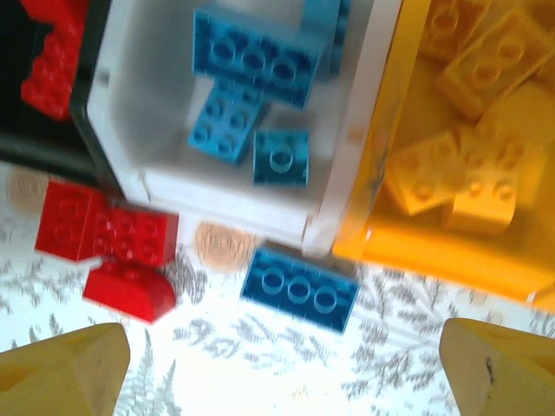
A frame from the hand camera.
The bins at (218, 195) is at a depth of 17.7 cm.
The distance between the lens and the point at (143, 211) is 21.3 cm.
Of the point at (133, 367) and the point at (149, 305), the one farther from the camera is the point at (133, 367).
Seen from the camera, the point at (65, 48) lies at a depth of 20.8 cm.
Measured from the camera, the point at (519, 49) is 17.4 cm away.
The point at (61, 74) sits 20.9 cm from the camera.
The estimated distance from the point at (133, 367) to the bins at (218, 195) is 14.8 cm.
